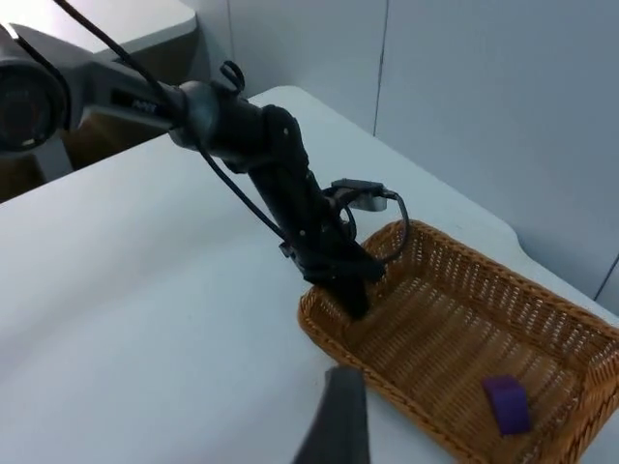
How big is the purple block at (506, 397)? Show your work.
Physical span ≈ 5.8 cm
Edges: (499, 376), (520, 432)
Span in the image = √((520 − 499)² + (432 − 376)²) = 60 px
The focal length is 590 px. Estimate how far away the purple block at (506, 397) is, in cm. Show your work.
Distance from the camera = focal length × physical span ÷ span in the image = 590 × 5.8 ÷ 60 = 57.0 cm
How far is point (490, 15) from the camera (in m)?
0.688
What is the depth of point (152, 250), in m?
0.777
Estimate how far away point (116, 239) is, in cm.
79.1
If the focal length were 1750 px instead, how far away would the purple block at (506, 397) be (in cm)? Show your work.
Distance from the camera = focal length × physical span ÷ span in the image = 1750 × 5.8 ÷ 60 = 169.2 cm
